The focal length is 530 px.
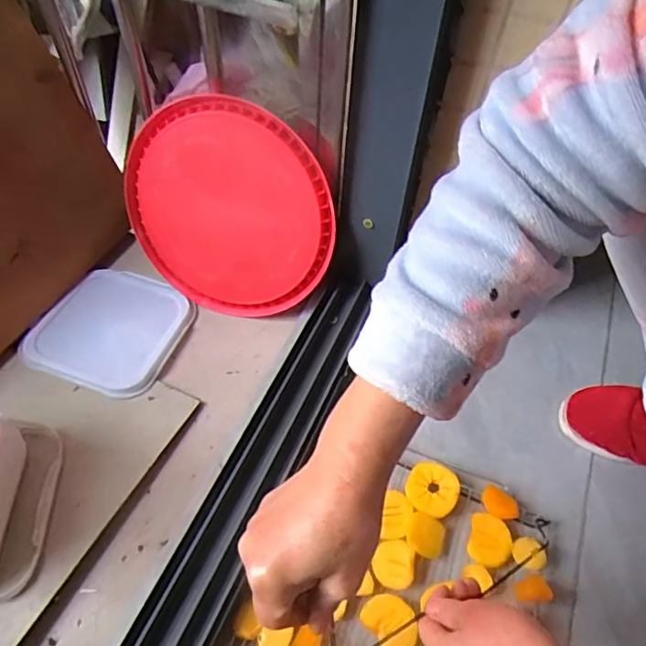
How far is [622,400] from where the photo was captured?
69.2 cm

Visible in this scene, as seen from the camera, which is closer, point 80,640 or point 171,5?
point 80,640

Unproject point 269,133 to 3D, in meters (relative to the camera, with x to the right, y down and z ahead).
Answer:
(-0.067, -0.239, 0.666)

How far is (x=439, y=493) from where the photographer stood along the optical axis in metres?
0.62

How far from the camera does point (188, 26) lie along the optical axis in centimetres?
74.0

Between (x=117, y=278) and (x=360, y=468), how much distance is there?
0.63 metres

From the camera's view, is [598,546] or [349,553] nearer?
[349,553]

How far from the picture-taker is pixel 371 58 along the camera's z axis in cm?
56.7

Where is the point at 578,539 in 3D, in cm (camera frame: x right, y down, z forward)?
(30.3, 25.6, 62.5)

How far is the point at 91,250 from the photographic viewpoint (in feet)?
2.63

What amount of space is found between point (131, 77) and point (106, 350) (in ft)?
1.27

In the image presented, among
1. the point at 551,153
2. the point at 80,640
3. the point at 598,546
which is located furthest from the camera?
the point at 598,546

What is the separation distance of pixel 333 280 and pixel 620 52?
53.6cm

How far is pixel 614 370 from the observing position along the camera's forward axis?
773mm

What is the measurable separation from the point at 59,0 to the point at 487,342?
744 millimetres

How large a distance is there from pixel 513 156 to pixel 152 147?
21.50 inches

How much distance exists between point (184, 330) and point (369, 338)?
511 mm

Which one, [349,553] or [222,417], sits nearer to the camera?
[349,553]

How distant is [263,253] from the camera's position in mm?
761

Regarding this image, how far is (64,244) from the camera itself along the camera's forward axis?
30.31 inches

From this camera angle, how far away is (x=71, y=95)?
76.0cm

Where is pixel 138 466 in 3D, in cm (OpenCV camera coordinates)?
(-23.0, 17.9, 66.0)

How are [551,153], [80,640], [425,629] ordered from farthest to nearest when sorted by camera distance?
[80,640] > [425,629] > [551,153]
